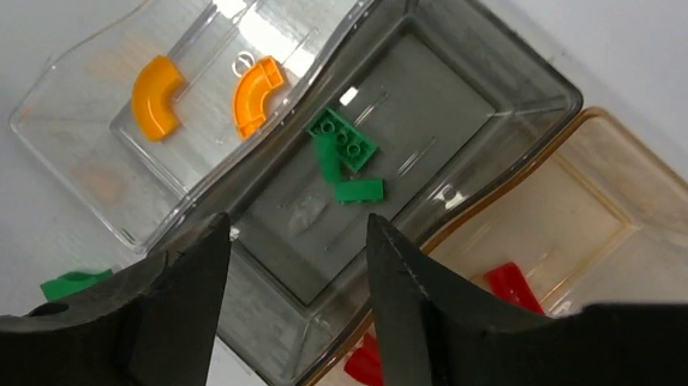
fingertip-to-smoky bin seen at (448, 110) distance - 117 millimetres
the amber bin seen at (574, 194) left-right relation to gripper - right
the amber bin seen at (574, 194) offset from the gripper tips along pointing direction - 54 millimetres
